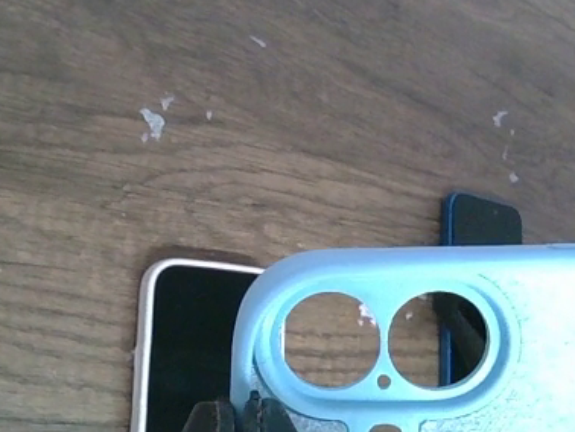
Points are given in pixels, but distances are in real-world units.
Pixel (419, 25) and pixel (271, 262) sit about 214 mm from each other.
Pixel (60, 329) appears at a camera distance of 252 mm.
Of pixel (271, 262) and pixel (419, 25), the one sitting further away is pixel (419, 25).
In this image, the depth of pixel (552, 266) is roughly 102 mm.
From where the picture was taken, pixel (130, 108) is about 289 mm away.
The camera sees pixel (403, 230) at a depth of 380 mm.
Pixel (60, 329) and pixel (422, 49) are 304 mm apart.
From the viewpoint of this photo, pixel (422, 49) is 422 mm away.
